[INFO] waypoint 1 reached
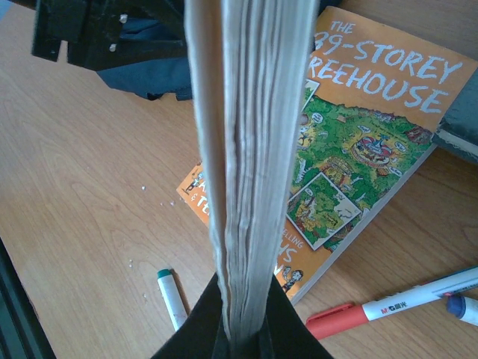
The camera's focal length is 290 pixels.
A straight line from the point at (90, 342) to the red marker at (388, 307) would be 27 centimetres long.
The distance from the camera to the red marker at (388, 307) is 18 centimetres.
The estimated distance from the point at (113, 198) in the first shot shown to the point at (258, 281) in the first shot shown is 28 centimetres.
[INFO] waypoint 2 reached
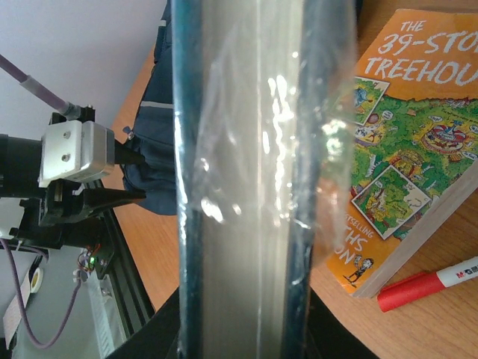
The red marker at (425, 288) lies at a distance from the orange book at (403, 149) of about 9 centimetres.
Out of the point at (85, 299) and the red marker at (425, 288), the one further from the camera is the point at (85, 299).
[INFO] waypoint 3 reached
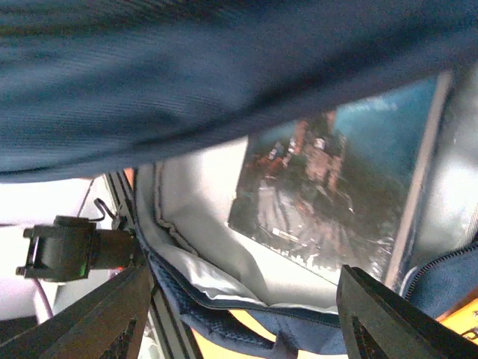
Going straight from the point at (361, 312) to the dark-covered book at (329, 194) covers 12 centimetres.
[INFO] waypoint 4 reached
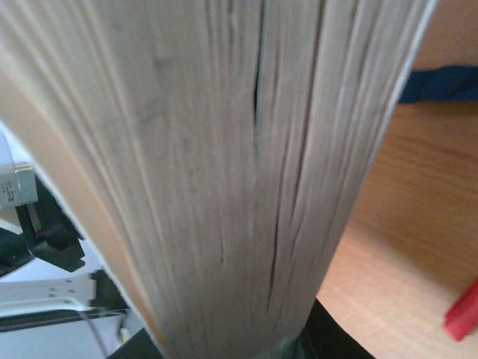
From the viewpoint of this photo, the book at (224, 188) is 5 centimetres away.
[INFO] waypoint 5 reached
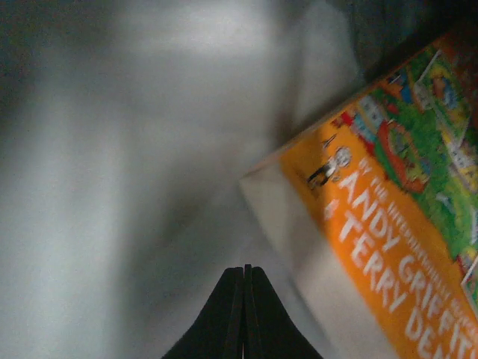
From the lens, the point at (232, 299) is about 7 centimetres away.
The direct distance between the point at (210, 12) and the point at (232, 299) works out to 13 centimetres.
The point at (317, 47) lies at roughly 18 centimetres from the camera.
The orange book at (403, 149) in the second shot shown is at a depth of 20 centimetres.
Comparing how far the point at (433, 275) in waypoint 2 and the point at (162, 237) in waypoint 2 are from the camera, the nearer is the point at (433, 275) in waypoint 2.
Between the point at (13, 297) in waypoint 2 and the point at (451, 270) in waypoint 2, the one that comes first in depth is the point at (451, 270) in waypoint 2.
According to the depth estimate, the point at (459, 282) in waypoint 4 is 18 centimetres from the camera.
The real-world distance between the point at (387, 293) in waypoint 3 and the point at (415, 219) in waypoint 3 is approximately 11 centimetres.
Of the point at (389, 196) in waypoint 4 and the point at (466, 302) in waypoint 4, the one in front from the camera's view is the point at (466, 302) in waypoint 4.
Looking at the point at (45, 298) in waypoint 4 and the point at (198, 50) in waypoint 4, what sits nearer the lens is the point at (198, 50) in waypoint 4.
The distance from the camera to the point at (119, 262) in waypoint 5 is 11 centimetres.
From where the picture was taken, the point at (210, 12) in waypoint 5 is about 13 centimetres away.
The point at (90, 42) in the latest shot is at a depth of 10 centimetres.
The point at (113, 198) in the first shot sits 31 centimetres from the camera.
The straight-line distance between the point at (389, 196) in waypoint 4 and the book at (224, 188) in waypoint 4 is 21 centimetres.
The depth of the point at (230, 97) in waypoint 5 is 14 centimetres.
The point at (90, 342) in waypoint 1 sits 28 centimetres from the camera.
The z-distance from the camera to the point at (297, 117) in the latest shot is 16 centimetres.
